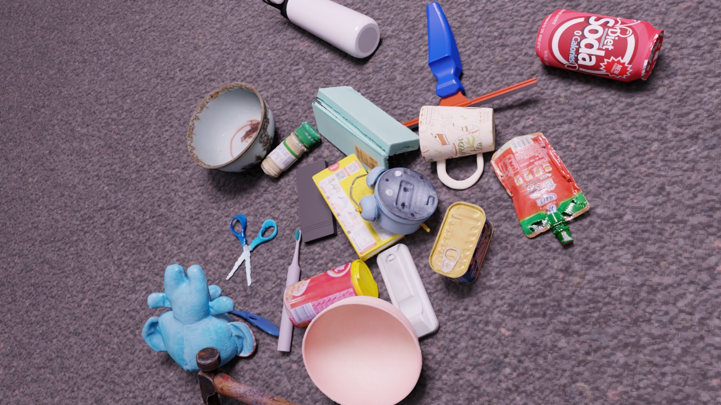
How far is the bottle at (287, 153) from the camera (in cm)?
87.6
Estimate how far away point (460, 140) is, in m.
0.693
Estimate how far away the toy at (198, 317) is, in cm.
79.4
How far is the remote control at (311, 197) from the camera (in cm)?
83.5
